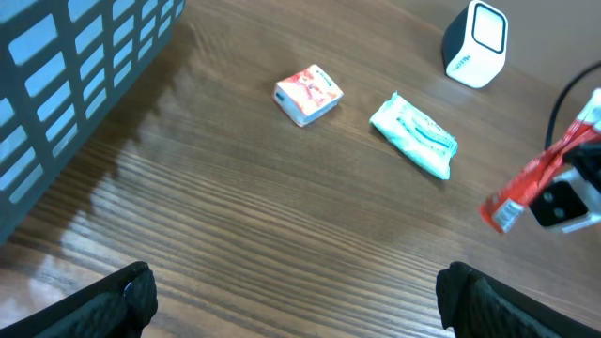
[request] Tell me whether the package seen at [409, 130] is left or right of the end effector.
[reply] Right, that's it.
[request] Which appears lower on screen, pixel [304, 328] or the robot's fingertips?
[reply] In the shot, pixel [304, 328] appears lower than the robot's fingertips.
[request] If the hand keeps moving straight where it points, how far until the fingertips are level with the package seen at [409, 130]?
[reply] Approx. 29.8 centimetres.
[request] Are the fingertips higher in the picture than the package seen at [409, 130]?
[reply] No.
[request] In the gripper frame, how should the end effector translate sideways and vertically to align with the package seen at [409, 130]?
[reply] The gripper should go 13.8 centimetres right and 5.2 centimetres down.
